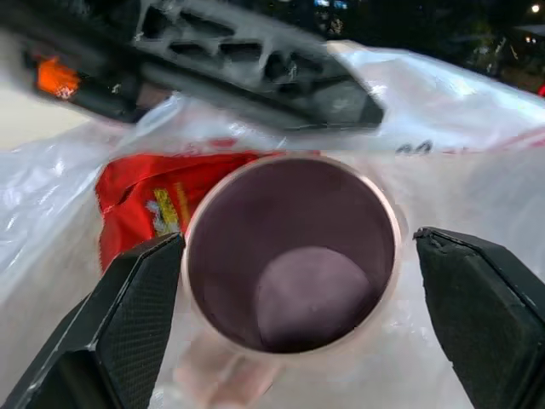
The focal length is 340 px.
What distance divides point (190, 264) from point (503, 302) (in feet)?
0.29

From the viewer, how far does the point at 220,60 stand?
0.09 metres

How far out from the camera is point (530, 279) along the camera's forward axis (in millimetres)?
66

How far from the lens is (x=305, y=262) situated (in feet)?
0.63

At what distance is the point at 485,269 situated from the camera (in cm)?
7.1

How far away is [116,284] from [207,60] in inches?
2.31

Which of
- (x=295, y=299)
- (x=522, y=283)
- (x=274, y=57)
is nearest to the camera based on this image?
(x=522, y=283)

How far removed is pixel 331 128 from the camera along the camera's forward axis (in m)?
0.10

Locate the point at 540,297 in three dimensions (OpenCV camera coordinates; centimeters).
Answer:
(5.1, 1.7, 6.2)

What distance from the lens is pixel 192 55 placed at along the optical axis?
8.6 cm

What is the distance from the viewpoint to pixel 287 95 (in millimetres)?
92

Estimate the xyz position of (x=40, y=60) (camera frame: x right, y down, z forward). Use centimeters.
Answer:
(-6.3, -4.0, 9.1)

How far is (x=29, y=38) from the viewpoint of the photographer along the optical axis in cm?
8.2

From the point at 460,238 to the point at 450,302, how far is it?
0.02 metres

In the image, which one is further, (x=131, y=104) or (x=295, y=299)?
(x=295, y=299)

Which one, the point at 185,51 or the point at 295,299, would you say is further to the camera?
the point at 295,299
